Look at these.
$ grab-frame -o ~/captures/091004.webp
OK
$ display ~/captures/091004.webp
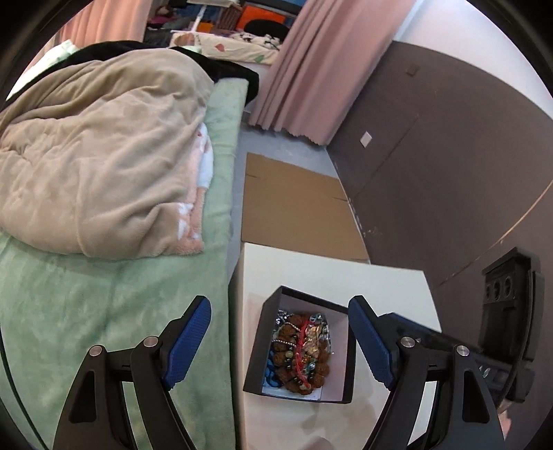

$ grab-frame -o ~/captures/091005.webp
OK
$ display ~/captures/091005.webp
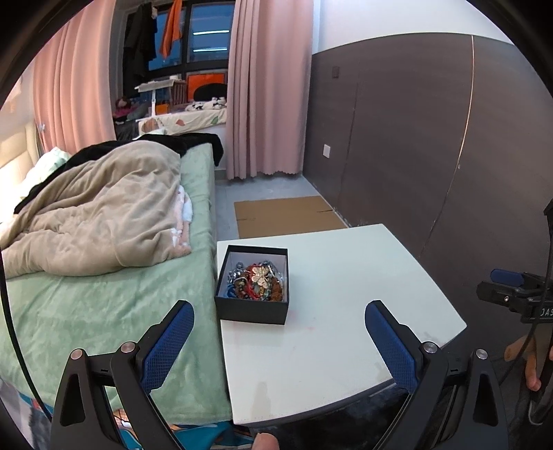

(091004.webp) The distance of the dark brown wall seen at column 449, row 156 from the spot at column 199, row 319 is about 1.048 meters.
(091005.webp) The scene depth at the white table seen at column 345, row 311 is 0.337 meters.
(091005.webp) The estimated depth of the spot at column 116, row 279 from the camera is 0.344 meters.
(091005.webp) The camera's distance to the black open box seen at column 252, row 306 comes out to 0.284 meters.
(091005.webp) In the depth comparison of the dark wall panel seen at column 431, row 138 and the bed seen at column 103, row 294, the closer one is the bed.
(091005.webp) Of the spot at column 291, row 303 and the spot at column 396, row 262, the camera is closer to the spot at column 291, row 303.
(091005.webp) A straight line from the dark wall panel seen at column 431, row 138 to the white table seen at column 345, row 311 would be 0.767 meters long.
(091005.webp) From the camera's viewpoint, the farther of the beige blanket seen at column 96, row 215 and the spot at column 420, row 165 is the spot at column 420, row 165.
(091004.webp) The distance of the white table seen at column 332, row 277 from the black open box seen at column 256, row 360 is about 0.199 meters.
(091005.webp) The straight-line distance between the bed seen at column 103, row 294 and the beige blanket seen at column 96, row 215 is 0.248 meters.
